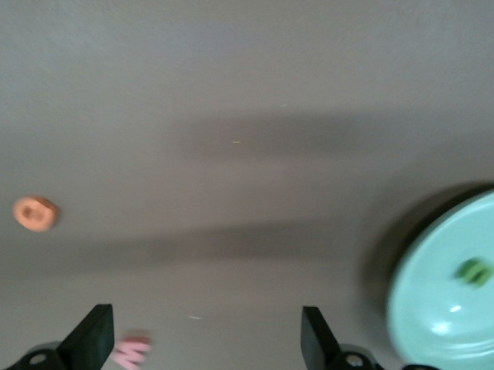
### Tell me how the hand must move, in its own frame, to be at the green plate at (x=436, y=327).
right by 20.9 cm / down by 8.1 cm / forward by 13.0 cm

